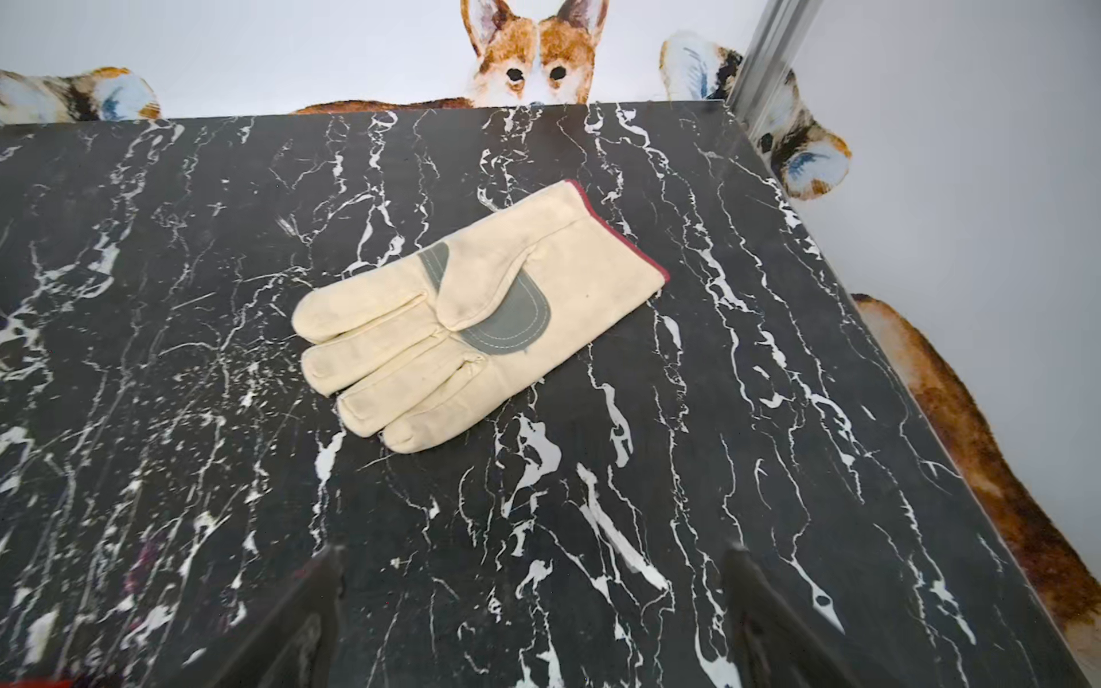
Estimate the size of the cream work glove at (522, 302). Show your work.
True size ≈ 25.0 cm
Endpoints: (319, 393), (639, 250)
Size in the image = √((639 - 319)² + (393 - 250)²) = 350 px
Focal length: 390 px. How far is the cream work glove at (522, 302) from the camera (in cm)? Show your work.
Depth = focal length × true size / size in the image = 390 × 25.0 / 350 = 27.9 cm
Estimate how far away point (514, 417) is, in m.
0.249
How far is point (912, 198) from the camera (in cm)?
31.3
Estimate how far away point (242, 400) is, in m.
0.248
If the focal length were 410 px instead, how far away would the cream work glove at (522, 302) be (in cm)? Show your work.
Depth = focal length × true size / size in the image = 410 × 25.0 / 350 = 29.3 cm
